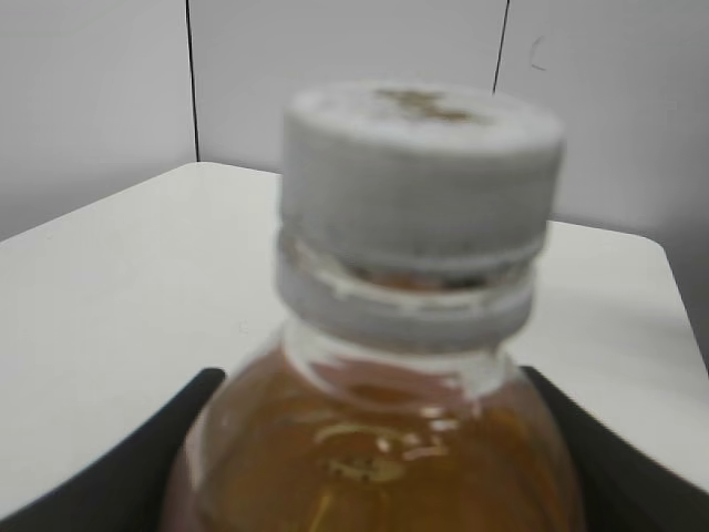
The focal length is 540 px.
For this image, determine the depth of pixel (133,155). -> 62.3 cm.
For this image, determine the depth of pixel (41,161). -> 53.0 cm.
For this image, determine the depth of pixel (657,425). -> 29.7 cm.
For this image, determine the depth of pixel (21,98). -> 49.8 cm.
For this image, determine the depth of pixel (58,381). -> 30.4 cm.
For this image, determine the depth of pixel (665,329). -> 38.6 cm.
